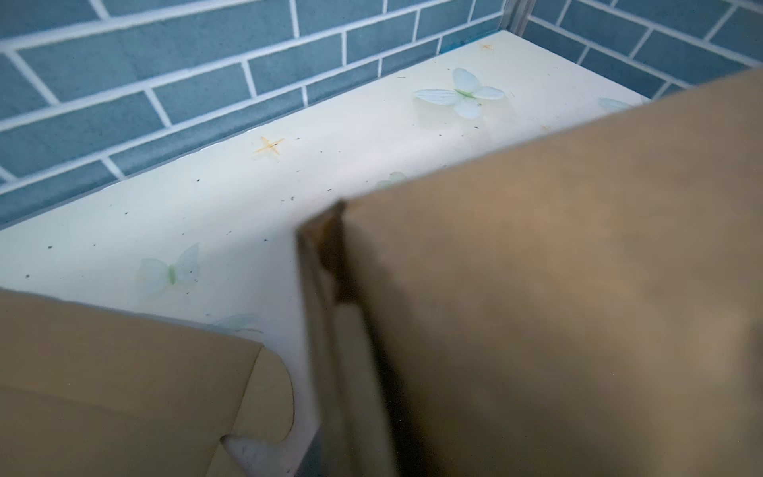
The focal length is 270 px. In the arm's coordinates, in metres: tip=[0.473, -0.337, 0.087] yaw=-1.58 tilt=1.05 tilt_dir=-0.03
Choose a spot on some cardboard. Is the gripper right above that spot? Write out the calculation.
Cardboard: pixel (125, 393)
Where the gripper would land: (362, 430)
Offset right in the picture ≈ -0.141 m
Offset up in the picture ≈ 0.019 m
Picture right, in the arm's axes = (cos(yaw), sin(yaw)) = (cos(-1.58), sin(-1.58)) = (-0.009, -1.000)
Picture up, in the arm's axes = (-sin(yaw), cos(yaw)) = (1.000, -0.009)
Move = offset right * picture right + offset up * picture up = -0.141 * (-0.009, -1.000) + 0.019 * (1.000, -0.009) = (0.020, 0.141) m
New position = tip + move = (0.473, -0.337) + (0.020, 0.141) = (0.493, -0.196) m
Distance to move = sqrt(0.020^2 + 0.141^2) = 0.142 m
Lined up (within 0.02 m)? 0.142 >= 0.02, so no
